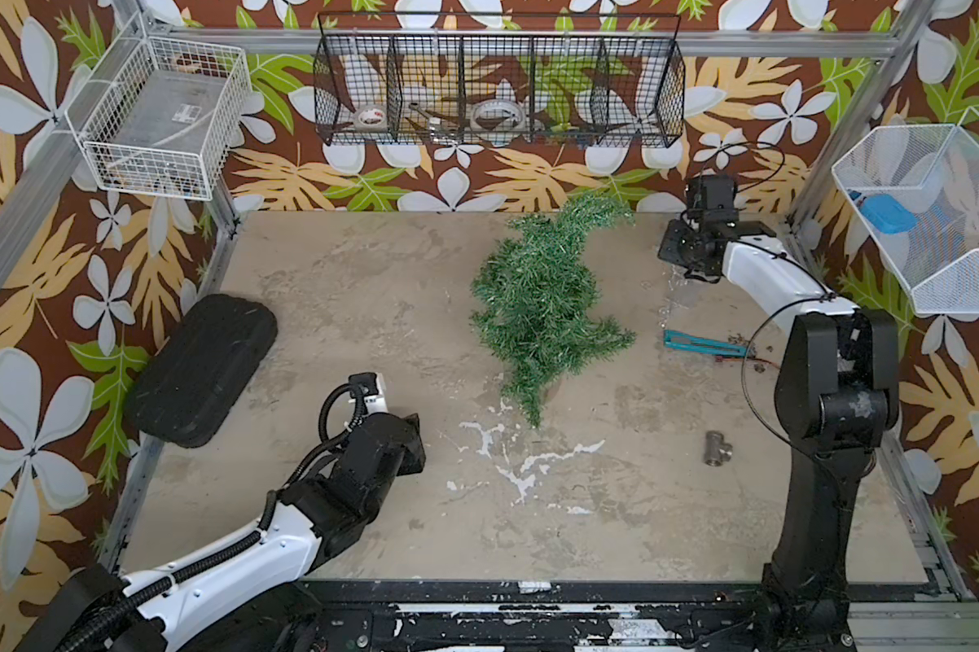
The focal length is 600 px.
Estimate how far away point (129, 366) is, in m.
0.933
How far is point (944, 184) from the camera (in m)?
0.880
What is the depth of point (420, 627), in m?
0.775
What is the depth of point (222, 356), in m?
0.949
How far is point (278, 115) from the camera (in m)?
1.084
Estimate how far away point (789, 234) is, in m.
1.244
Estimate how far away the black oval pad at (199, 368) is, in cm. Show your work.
Endpoints: (158, 341), (240, 394)
Real span ~ 16.4 cm
Span in the image = sqrt((240 - 158)**2 + (394 - 341)**2) = 98 px
Distance = focal length * real span / span in the image = 600 * 16.4 / 98 = 100.4 cm
